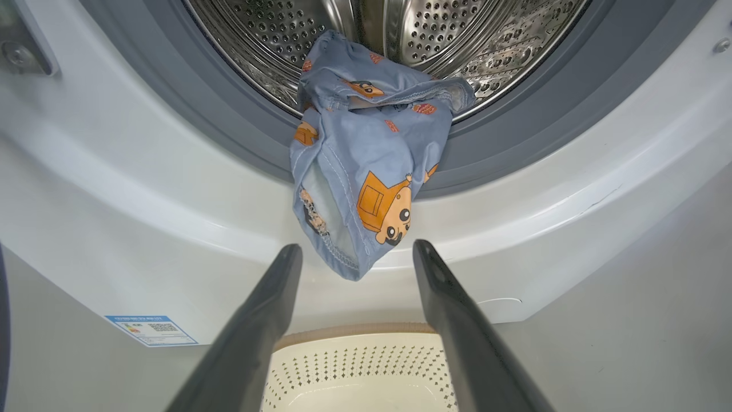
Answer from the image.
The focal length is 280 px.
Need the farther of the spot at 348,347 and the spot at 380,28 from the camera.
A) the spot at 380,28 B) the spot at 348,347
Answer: A
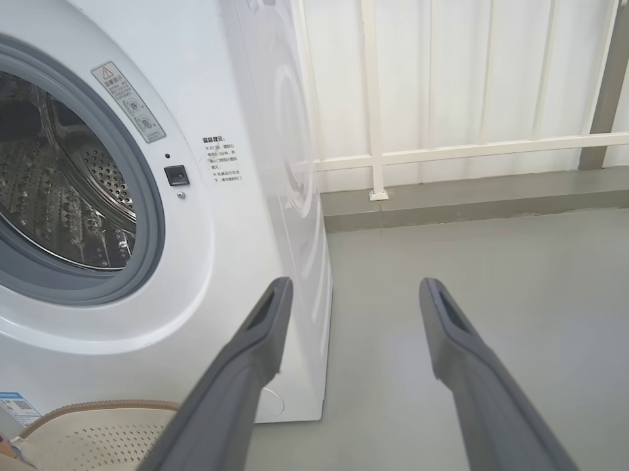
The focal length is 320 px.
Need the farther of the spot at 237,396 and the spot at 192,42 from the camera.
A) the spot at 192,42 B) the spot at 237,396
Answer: A
